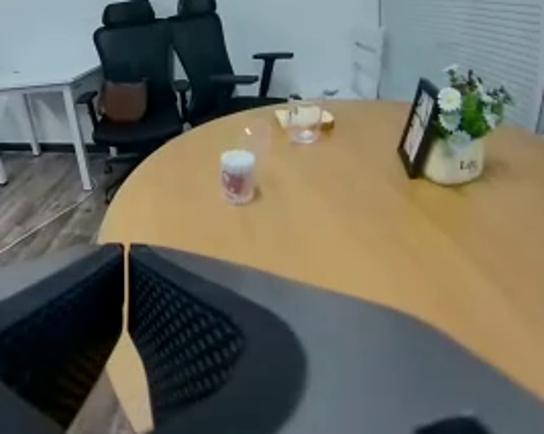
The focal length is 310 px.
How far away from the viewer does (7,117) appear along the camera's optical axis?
1.850m

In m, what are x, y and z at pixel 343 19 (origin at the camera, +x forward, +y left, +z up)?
(1.801, -0.546, 1.177)

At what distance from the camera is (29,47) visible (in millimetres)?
1532

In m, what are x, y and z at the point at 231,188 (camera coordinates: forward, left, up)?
(0.511, 0.063, 0.044)

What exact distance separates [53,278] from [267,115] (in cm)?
82.7

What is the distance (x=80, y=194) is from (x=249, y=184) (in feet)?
5.409

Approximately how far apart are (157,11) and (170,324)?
2089 millimetres

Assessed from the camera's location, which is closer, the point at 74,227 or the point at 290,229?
the point at 290,229

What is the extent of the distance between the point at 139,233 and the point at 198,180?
6.71 inches

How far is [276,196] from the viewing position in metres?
0.552

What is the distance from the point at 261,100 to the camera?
1.819m

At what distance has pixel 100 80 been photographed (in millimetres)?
1610

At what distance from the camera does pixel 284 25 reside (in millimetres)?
1772

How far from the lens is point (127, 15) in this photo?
1.476 meters

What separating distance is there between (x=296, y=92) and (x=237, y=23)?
0.616 meters

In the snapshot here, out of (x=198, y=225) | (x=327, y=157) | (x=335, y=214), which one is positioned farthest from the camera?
(x=327, y=157)

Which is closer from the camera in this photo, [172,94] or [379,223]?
[379,223]

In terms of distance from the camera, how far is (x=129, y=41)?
5.098 ft

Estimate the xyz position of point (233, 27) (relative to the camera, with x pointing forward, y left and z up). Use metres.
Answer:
(1.730, 0.168, 1.172)

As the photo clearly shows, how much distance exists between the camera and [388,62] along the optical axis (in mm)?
1683

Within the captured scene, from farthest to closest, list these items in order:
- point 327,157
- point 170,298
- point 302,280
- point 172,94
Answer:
point 172,94 > point 327,157 > point 302,280 > point 170,298

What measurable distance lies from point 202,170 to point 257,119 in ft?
0.959

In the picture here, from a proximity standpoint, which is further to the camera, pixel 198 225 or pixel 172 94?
pixel 172 94
